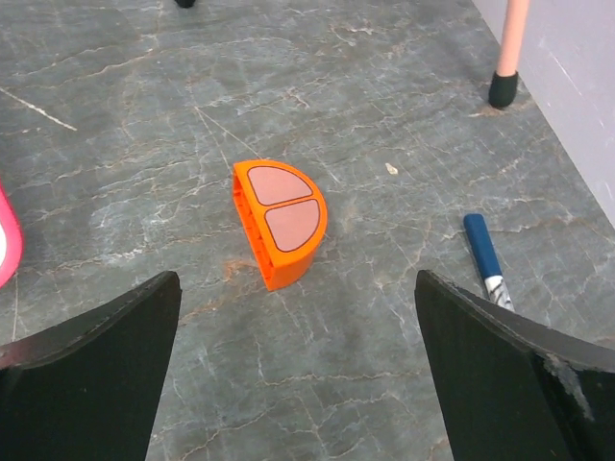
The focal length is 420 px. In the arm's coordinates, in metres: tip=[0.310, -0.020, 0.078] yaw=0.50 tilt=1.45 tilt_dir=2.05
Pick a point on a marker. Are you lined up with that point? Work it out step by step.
Marker: at (481, 244)
Going straight down, the gripper lands at: (277, 339)
Offset right in the image: about 0.119 m
Offset up in the image: about 0.060 m
Image right, in the arm's axes = (cos(yaw), sin(yaw)) = (cos(0.50), sin(0.50)) = (0.878, 0.479)
Image up, in the arm's axes = (-sin(yaw), cos(yaw)) = (-0.479, 0.878)
Move = offset right * image right + offset up * image up = 0.119 * (0.878, 0.479) + 0.060 * (-0.479, 0.878) = (0.076, 0.110) m
New position = tip + move = (0.310, -0.020) + (0.076, 0.110) = (0.386, 0.090) m
Distance to move = sqrt(0.076^2 + 0.110^2) = 0.134 m
Lined up (within 0.02 m)? 0.134 >= 0.02, so no
